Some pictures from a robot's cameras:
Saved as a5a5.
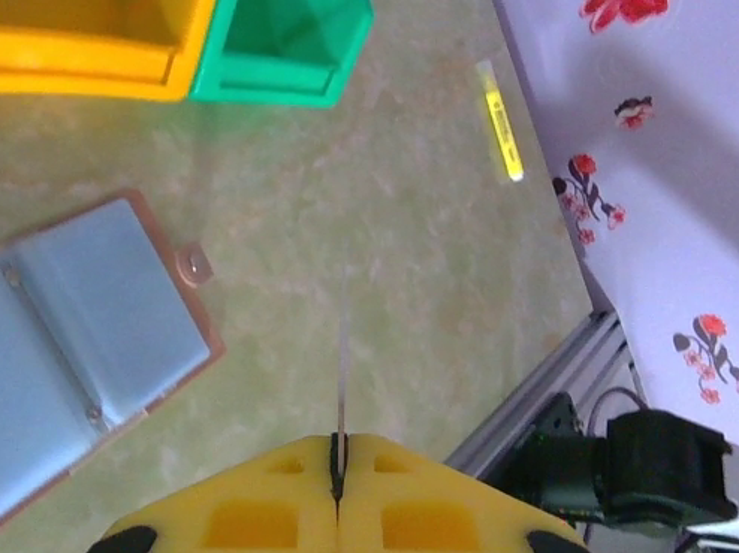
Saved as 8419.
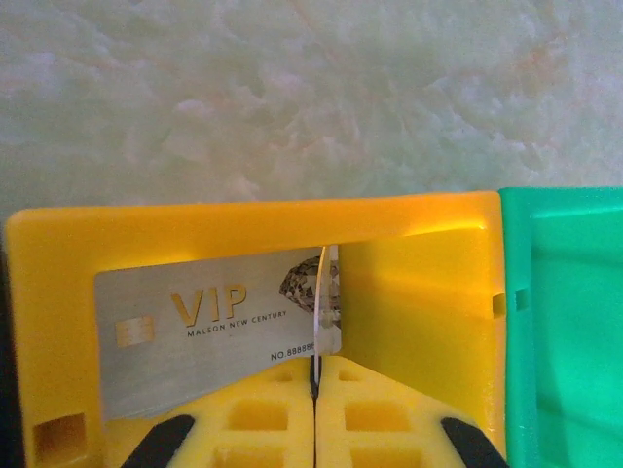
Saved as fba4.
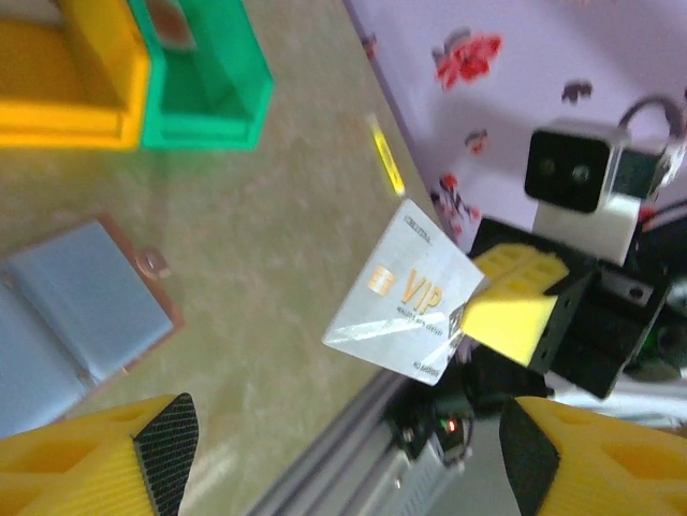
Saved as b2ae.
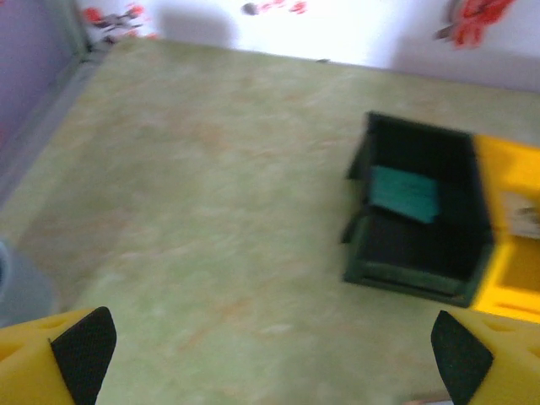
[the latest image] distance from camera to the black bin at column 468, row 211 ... 323 mm.
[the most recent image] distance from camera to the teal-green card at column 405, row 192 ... 386 mm.
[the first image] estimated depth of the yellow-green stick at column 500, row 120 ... 633 mm.
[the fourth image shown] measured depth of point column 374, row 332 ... 306 mm.
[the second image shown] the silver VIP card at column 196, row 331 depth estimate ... 133 mm.
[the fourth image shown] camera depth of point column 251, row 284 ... 322 mm.
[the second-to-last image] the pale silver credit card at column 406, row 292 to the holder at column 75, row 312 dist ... 232 mm.
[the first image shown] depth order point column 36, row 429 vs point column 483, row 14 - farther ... Point column 483, row 14.
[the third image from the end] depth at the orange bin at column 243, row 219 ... 73 mm.
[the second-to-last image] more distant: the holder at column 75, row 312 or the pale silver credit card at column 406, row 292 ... The holder.
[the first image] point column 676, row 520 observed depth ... 444 mm.
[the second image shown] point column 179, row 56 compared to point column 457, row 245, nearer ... Point column 457, row 245.
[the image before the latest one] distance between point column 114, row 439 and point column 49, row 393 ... 233 mm.
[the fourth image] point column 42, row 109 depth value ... 464 mm.
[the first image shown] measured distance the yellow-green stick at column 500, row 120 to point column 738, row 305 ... 361 mm.
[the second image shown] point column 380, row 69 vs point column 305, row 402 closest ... Point column 305, row 402.
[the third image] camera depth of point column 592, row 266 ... 209 mm.
